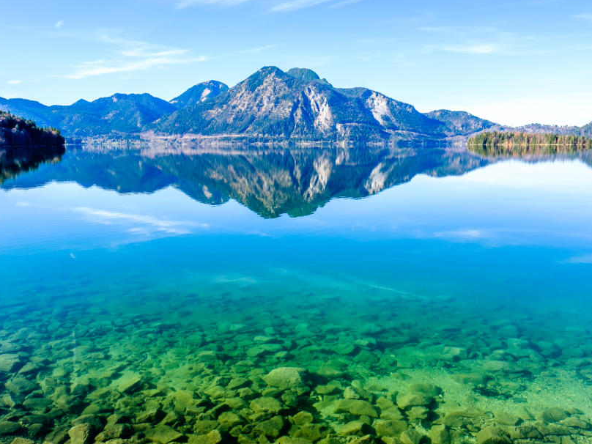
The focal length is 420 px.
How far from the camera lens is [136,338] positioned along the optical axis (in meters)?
16.6

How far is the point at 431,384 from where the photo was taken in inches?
551

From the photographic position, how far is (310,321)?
18.6 meters

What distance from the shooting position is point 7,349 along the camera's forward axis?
600 inches

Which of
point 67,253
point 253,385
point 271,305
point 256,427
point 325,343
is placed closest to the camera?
point 256,427

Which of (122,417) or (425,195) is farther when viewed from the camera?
(425,195)

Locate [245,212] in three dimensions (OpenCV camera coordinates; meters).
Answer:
(-5.47, -0.97, 44.98)

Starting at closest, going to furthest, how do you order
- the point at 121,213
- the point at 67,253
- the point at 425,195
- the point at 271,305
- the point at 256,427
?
the point at 256,427, the point at 271,305, the point at 67,253, the point at 121,213, the point at 425,195

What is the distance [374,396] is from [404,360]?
2.79 metres

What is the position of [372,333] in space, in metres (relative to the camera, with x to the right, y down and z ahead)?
(3.17, 4.64, 17.54)

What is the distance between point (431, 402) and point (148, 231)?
28875mm

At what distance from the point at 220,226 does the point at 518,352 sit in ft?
89.2

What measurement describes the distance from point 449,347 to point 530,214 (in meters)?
35.0

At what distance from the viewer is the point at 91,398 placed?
12.6 metres

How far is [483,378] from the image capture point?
1443cm

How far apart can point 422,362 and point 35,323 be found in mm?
16103

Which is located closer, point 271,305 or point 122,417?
point 122,417

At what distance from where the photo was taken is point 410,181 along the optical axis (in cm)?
7968

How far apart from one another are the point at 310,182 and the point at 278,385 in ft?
209

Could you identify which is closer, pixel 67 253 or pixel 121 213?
pixel 67 253

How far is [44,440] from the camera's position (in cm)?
1059

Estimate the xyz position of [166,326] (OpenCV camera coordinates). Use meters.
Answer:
(-5.60, 4.52, 17.73)

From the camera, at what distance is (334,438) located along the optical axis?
11.1 meters
